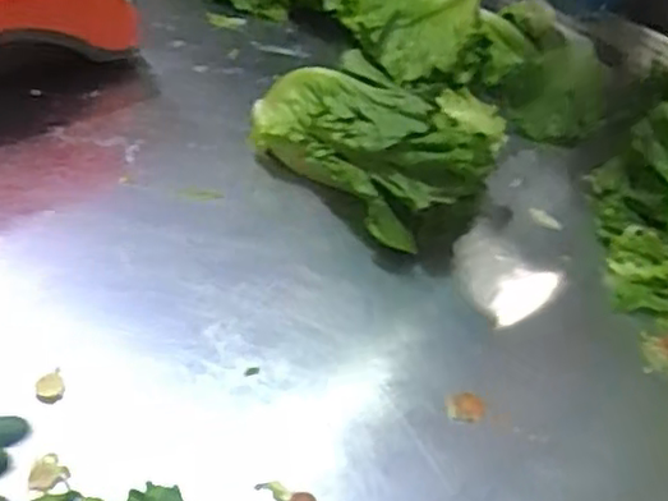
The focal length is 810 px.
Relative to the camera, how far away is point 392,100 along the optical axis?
2.229 ft

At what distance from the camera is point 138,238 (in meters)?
0.64

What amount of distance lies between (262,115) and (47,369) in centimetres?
30.2

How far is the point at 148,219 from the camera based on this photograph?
656 mm

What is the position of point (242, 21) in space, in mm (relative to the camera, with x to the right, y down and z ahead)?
(-105, -262, 928)

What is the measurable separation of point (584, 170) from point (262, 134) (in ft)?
1.00

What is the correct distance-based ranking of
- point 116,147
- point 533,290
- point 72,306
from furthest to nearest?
point 116,147 > point 533,290 > point 72,306

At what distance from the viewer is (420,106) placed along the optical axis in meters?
0.67

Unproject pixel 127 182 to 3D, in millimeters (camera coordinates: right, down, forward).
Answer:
(-176, -58, 690)

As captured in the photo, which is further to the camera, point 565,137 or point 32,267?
point 565,137

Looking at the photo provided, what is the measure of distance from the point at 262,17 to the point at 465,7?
0.23 meters

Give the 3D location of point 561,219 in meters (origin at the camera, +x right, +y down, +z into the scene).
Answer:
(0.202, -0.028, 0.720)

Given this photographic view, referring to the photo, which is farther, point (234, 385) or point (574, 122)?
point (574, 122)

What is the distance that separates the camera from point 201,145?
739mm

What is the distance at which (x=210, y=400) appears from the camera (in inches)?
21.08

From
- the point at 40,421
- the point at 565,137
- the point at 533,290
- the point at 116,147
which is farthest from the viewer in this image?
the point at 565,137

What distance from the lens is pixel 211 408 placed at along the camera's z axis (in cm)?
53.0

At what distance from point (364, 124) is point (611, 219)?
0.743ft

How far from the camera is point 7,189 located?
673 mm

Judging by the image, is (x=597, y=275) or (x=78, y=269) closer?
(x=78, y=269)

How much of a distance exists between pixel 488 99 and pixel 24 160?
0.46m

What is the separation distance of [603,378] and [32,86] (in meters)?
0.57

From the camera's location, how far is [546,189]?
75.0 cm
